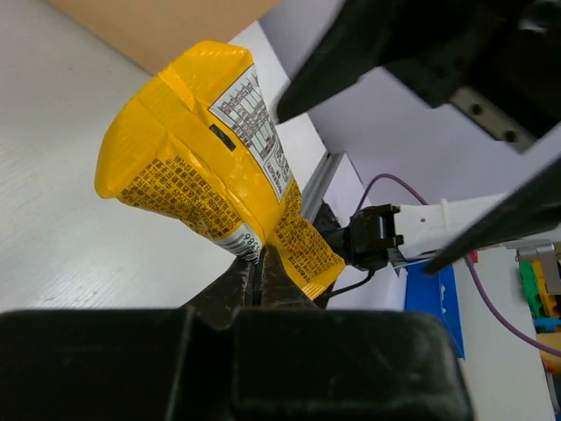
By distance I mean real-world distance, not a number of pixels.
| distance from the spot at (378,189) to the spot at (25,342) | 82.1 centimeters |
| distance from the spot at (33,246) to the spot at (34,46) | 17.3 centimeters |
| distance from the spot at (64,267) to the spot at (161,227) | 10.0 centimeters |
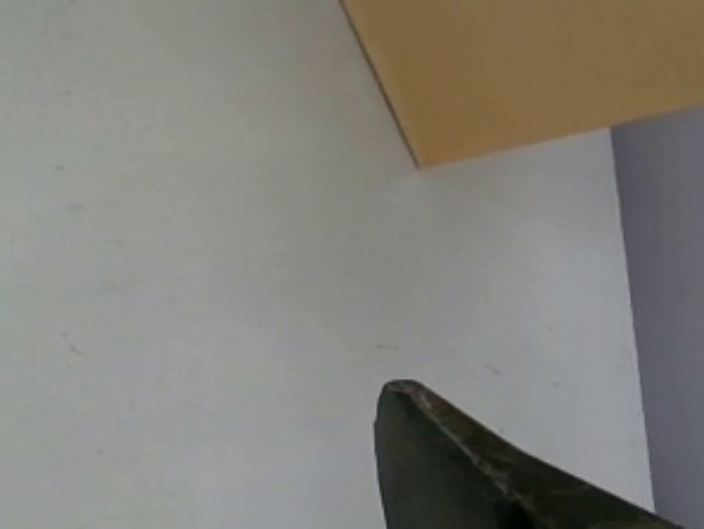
| distance from the spot at (667,15) to the spot at (461,357) | 21.0 centimeters |
| distance from the spot at (190,527) to the spot at (209,390) | 5.6 centimeters |
| distance from the spot at (278,24) to the spot at (224,285) | 13.9 centimeters |
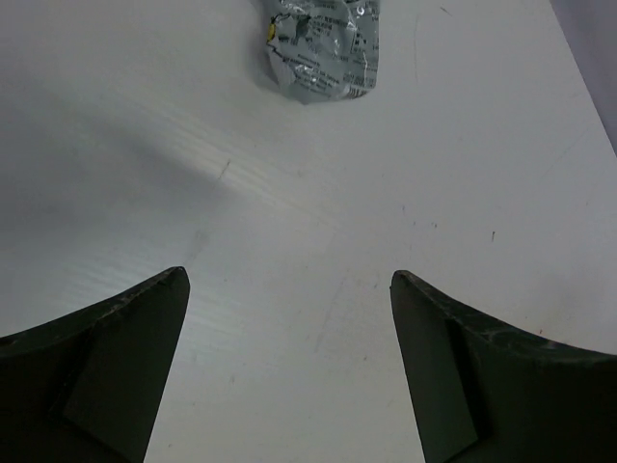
| distance from the spot at (212,238) to the spot at (139,378) | 10.0 centimeters |
| distance from the spot at (102,162) to the spot at (423,422) | 15.8 centimeters |
| distance from the spot at (266,367) to the spot at (297,410) | 5.3 centimeters |
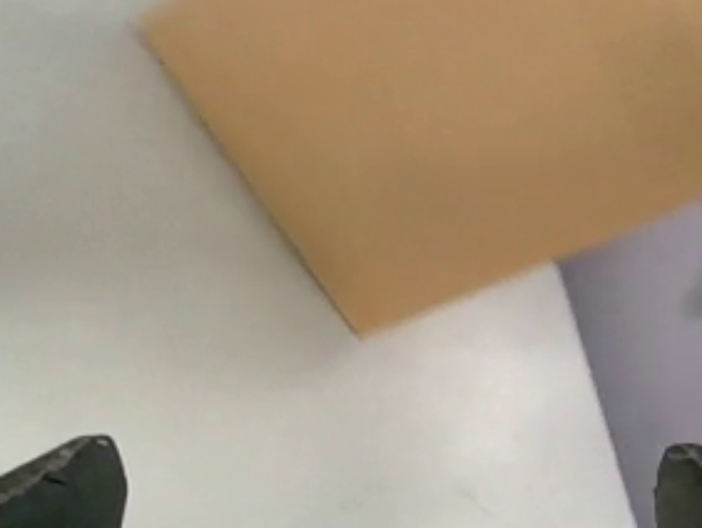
| distance from the spot at (543,73) to the spot at (538,382) | 34.4 centimeters |
| distance from the spot at (377,168) to the spot at (389,125) | 2.6 centimeters |
| distance from the spot at (476,442) to the spot at (519,173) | 22.8 centimeters |
